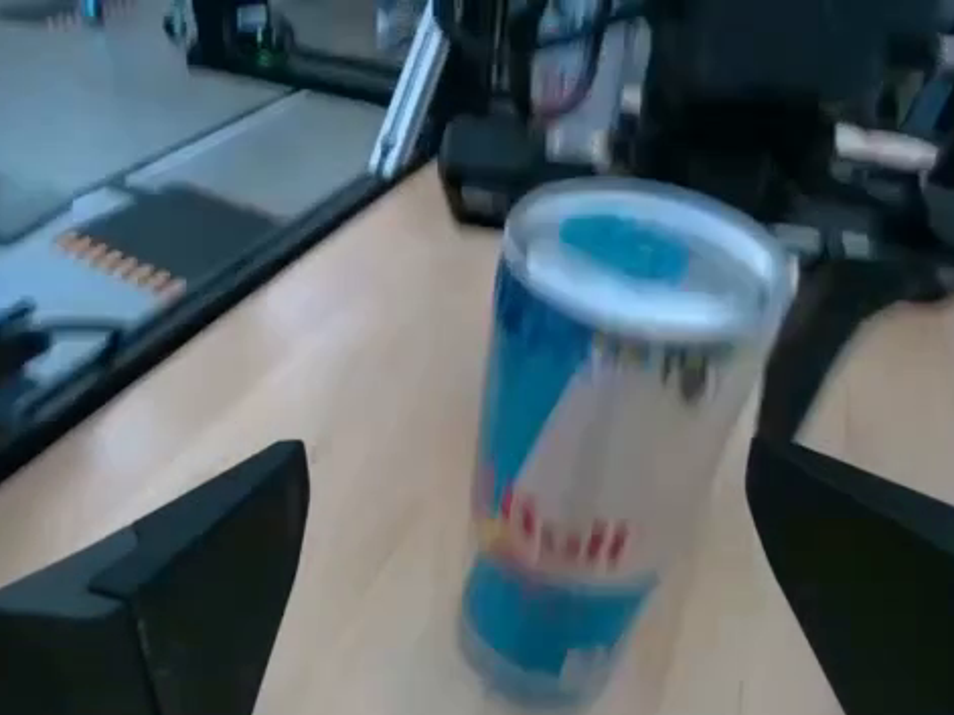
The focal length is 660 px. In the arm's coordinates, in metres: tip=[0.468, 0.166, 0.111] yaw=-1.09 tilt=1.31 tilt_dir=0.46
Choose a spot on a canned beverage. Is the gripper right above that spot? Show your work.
Canned beverage: at (645, 292)
Where the gripper would land: below the image
Offset right in the image ≈ 0.019 m
Offset up in the image ≈ 0.018 m
Image right, in the arm's axes = (cos(yaw), sin(yaw)) = (cos(-1.09), sin(-1.09)) = (0.462, -0.887)
Image up, in the arm's axes = (-sin(yaw), cos(yaw)) = (0.887, 0.462)
Move = offset right × image right + offset up × image up = 0.019 × (0.462, -0.887) + 0.018 × (0.887, 0.462) = (0.025, -0.009) m
Goal = tip + move = (0.468, 0.166) + (0.025, -0.009) = (0.493, 0.157) m
Length of the move = √(0.025² + (-0.009)²) = 0.027 m
Lined up (within 0.02 m)? 0.027 ≥ 0.02, so no
